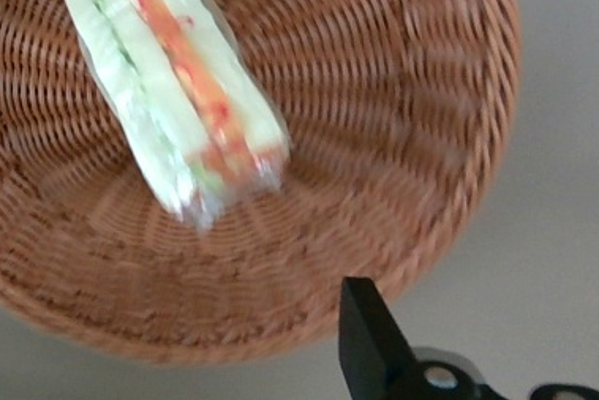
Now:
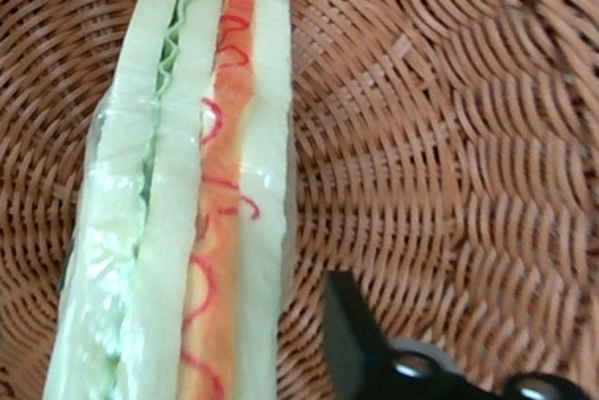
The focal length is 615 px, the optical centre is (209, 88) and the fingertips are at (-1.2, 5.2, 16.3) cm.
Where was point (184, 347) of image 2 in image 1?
[195, 105]
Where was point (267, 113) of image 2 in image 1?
out of view
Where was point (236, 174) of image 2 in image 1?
[167, 12]
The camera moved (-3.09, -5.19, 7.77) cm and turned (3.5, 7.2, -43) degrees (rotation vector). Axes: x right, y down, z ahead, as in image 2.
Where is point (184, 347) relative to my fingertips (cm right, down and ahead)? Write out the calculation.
Same point in image 1: (195, 105)
Lens distortion: small
Corrected for the turn = (195, 105) rotated by (-3.5, -7.2, 43) degrees = (102, 97)
Shift in y = 97 − 347 = -250 px
Pixels from centre = 97 − 88 = 9 px
Depth = (focal length × move down − pixels from centre × move ahead) / shift = (615 × (-5.19) − 9 × 7.77) / (-250) = (-3191.85 − 69.93) / (-250) = -3261.78 / (-250) = 13.0 cm
Right of the camera = (x − centre x) × depth / focal length = (184 − 209) × 13.0 / 615 = -0.5 cm
Down from the camera = (y − centre y) × depth / focal length = (347 − 88) × 13.0 / 615 = 5.5 cm
Offset = (right, down, depth) − fingertips = (-0.5, 5.5, 13.0) − (-1.2, 5.2, 16.3) = (0.7, 0.3, -3.3) cm
If I closed now, would that point be between the fingertips? maybe
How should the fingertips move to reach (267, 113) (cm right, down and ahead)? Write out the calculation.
Same point in image 1: out of view, so can't triangulate
Depth ≈ 16.9 cm
Right of the camera = (x − centre x) × depth / focal length = (267 − 209) × 16.9 / 615 = 1.6 cm
Down from the camera = (y − centre y) × depth / focal length = (113 − 88) × 16.9 / 615 = 0.7 cm
Offset = (right, down, depth) − fingertips = (1.6, 0.7, 16.9) − (-1.2, 5.2, 16.3) = (2.8, -4.5, 0.6) cm
If I closed now, would that point be between the fingertips? no
